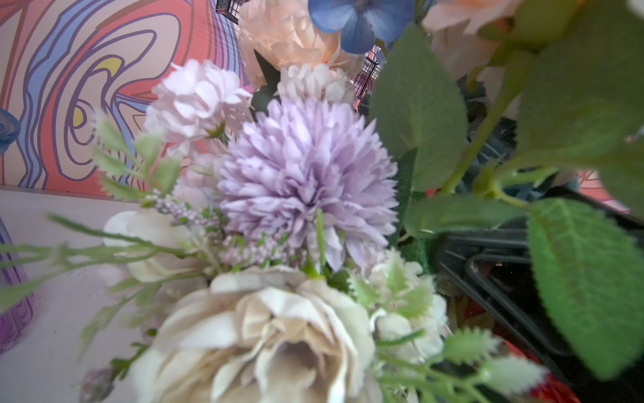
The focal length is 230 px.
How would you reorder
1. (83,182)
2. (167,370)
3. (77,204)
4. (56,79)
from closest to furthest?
1. (167,370)
2. (56,79)
3. (77,204)
4. (83,182)

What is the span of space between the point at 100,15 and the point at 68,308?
412mm

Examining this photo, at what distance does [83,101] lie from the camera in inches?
15.64

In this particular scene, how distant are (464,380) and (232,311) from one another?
0.215 feet

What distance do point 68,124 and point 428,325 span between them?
610 mm

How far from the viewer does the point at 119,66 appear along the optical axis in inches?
15.72

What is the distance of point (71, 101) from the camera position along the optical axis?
15.35 inches

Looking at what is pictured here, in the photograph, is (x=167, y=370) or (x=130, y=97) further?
(x=130, y=97)

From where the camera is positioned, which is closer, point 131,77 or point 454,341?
point 454,341

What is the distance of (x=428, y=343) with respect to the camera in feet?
0.24

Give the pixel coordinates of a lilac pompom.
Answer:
(307, 175)

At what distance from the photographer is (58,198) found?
1.323ft

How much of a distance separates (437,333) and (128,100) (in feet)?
1.90

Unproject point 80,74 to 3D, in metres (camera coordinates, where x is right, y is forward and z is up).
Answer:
(-0.411, 0.381, 0.196)

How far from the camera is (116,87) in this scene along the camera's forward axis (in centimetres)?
40.9

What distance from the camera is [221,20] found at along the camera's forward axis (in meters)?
0.44

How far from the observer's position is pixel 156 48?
0.41m

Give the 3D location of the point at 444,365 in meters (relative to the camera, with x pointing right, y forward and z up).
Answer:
(0.037, 0.069, -0.048)
